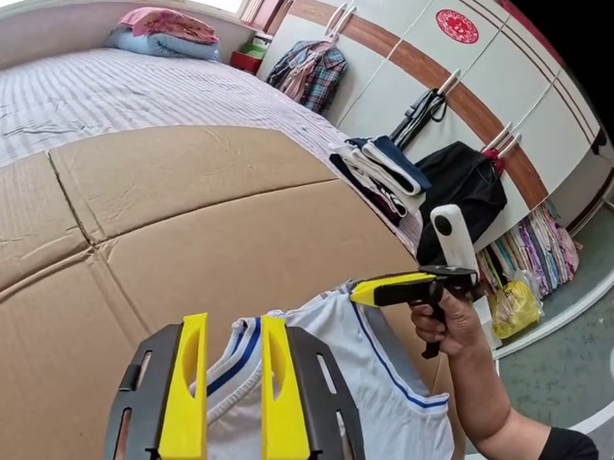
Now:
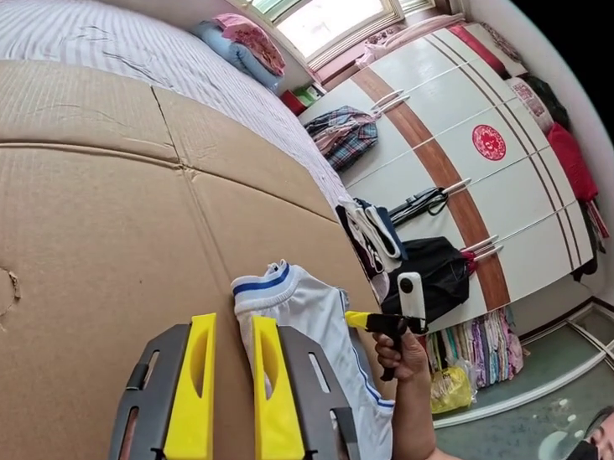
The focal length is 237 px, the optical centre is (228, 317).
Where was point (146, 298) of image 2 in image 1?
[92, 447]
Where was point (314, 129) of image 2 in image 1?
[278, 78]
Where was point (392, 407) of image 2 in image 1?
[446, 401]
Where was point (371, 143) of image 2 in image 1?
[342, 69]
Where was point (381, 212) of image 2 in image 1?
[381, 143]
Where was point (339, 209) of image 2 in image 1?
[334, 158]
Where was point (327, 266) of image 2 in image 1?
[328, 252]
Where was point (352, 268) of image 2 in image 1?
[368, 231]
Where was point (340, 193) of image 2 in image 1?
[330, 137]
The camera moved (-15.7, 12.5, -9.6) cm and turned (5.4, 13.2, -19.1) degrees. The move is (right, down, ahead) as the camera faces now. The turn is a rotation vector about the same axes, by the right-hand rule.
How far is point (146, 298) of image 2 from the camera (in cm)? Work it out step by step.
In image 1: (92, 447)
Lens distortion: too large to triangulate
Depth ≈ 26.3 cm
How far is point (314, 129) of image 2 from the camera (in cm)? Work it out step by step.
In image 1: (278, 78)
Lens distortion: too large to triangulate
Depth ≈ 236.2 cm
